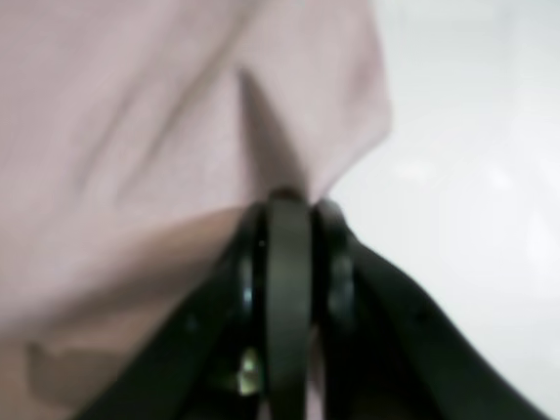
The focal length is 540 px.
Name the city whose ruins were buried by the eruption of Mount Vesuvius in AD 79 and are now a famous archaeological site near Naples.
Pompeii
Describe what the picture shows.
A blurry close-up shows a dark gripper at the bottom holding a folded, pale pinkish cloth against a whitish background.
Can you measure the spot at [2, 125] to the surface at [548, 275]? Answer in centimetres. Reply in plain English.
They're about 14.5 centimetres apart.
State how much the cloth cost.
Can't tell from the photo
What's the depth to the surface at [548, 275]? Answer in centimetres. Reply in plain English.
I'd estimate 14.9 centimetres.
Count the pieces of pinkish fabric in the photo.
One piece
